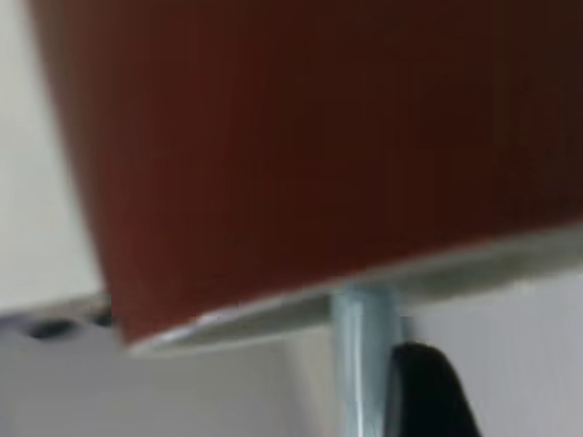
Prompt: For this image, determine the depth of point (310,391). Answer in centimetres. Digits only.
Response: 139

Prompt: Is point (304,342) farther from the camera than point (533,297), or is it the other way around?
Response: point (304,342)

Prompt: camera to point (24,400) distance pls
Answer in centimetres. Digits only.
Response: 166

